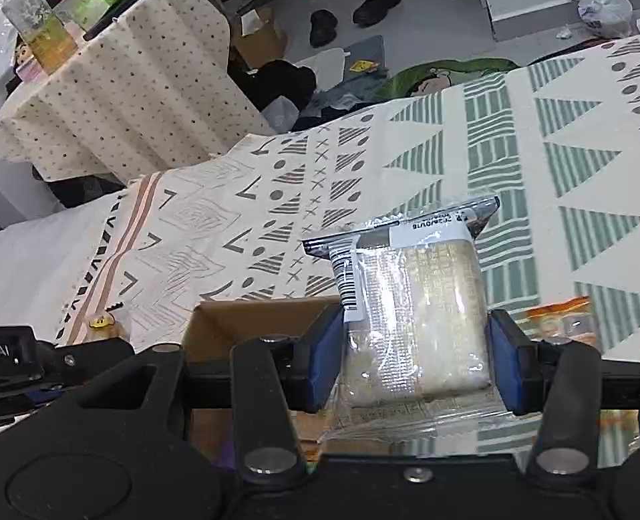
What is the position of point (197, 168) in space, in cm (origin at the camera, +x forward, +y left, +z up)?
(78.8, 20.3, 14.3)

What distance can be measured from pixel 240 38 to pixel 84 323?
1689 millimetres

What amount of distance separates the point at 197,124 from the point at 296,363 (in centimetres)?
91.3

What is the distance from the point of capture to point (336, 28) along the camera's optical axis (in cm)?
198.2

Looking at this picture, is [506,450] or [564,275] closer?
[506,450]

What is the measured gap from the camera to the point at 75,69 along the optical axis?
796 millimetres

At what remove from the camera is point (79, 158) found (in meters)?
0.947

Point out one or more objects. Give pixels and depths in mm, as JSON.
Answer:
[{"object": "wafer packet", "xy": [414, 312], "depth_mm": 133}, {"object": "orange packet", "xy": [564, 322], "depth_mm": 323}]

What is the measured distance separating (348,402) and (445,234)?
0.181 ft

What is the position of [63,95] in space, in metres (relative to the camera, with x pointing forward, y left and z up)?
(0.812, 0.497, 0.282)

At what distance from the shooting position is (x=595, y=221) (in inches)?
14.72

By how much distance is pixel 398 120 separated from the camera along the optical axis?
0.602m

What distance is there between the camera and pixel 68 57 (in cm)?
82.3

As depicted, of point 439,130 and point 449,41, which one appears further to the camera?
point 449,41

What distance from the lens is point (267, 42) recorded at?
1.979 metres

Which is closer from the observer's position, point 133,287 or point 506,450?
point 506,450

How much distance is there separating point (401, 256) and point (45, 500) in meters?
0.113

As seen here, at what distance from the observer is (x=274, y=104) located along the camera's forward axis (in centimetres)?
140.7
